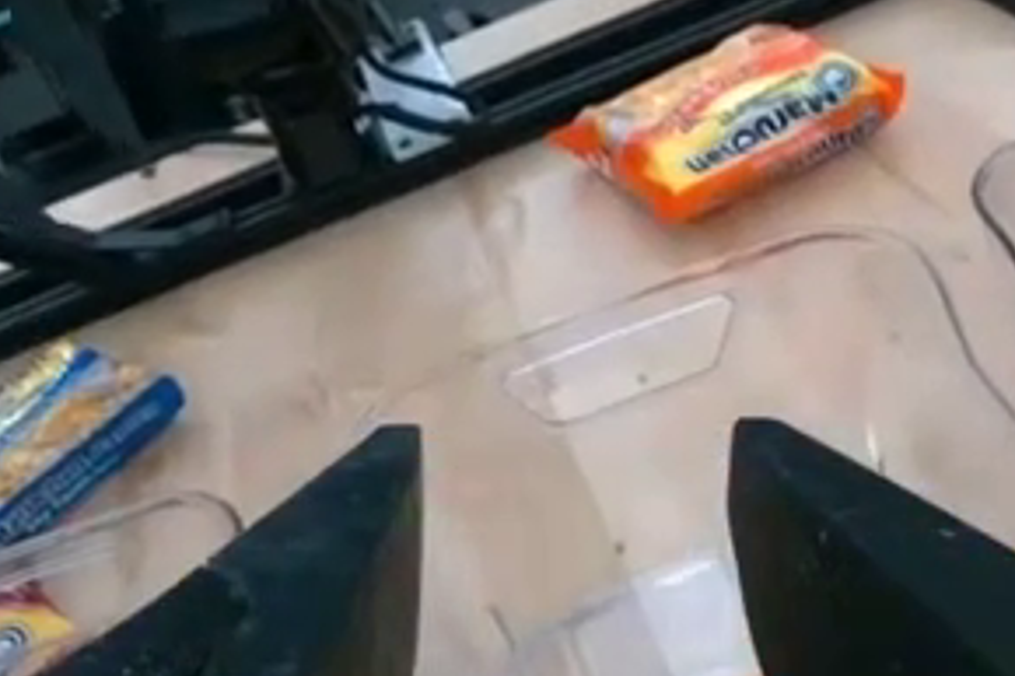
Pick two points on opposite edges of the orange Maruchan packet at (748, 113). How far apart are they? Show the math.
Actual span ≈ 12.5 cm
Opposite edges: (615, 180), (856, 60)
Apparent span = √((856 − 615)² + (180 − 60)²) = 269 px
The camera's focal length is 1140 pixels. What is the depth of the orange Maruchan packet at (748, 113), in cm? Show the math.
Distance from the camera = focal length × actual span / apparent span = 1140 × 12.5 / 269 = 53.0 cm
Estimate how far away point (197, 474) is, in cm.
50.1
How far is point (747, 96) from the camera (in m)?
0.53
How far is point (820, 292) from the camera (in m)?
0.46
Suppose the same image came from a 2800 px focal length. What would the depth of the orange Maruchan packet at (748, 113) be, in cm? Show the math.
Distance from the camera = focal length × actual span / apparent span = 2800 × 12.5 / 269 = 130.1 cm
